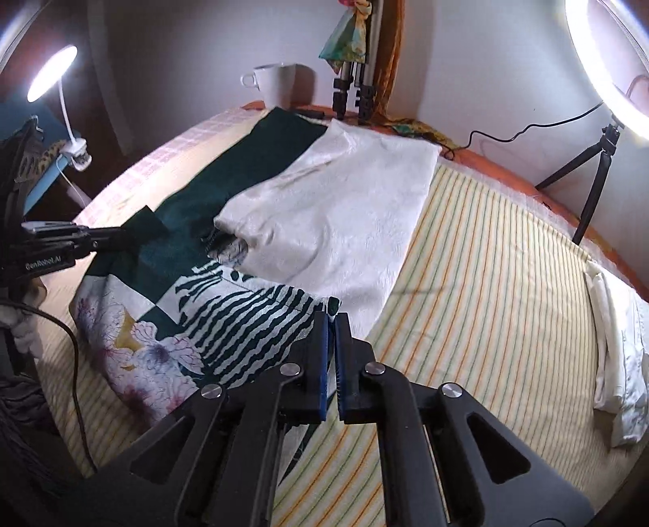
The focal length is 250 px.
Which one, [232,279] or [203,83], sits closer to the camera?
[232,279]

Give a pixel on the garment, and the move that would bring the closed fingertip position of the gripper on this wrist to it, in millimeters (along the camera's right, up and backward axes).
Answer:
(252, 324), offset (-47, -6, -17)

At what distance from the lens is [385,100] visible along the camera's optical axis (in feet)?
1.16

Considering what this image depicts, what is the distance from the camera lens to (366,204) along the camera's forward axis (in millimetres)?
232

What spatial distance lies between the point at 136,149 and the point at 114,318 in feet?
5.22

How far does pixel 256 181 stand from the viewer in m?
0.25

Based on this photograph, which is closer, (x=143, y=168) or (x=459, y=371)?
(x=459, y=371)

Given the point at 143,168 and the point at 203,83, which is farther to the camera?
the point at 203,83

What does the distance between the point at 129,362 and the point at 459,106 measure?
52.7 cm

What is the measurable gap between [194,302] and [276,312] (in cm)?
6.1

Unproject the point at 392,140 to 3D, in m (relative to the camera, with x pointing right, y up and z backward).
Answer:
(0.092, 0.160, -0.314)

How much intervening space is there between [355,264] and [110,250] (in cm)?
22.5

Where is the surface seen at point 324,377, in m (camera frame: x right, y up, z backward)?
(0.000, -0.040, -0.076)

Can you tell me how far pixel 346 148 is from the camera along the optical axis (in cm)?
28.3

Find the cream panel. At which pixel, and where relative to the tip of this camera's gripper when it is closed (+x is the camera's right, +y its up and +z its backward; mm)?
(345, 203), offset (17, 86, -104)

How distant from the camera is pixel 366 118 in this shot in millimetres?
381

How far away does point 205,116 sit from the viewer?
653mm

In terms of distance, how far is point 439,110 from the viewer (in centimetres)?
35.1

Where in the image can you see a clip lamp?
(53, 73)

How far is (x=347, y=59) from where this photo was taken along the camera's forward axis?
30.9 cm
